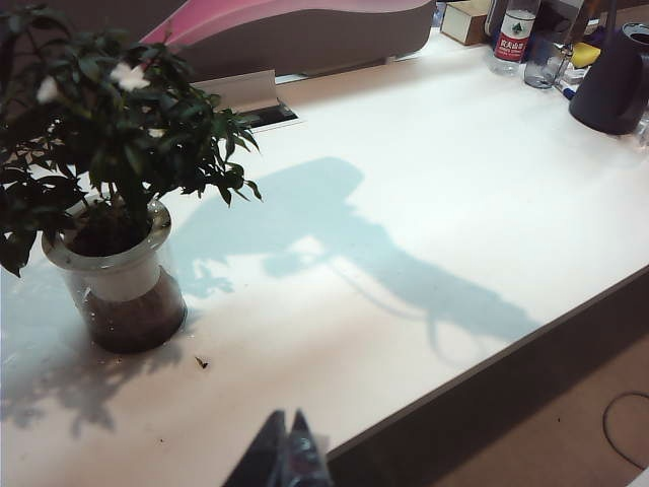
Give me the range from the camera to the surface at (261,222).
26.0 inches

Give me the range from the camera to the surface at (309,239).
25.3 inches

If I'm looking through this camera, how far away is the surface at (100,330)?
18.7 inches

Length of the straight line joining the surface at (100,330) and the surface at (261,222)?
10.2 inches

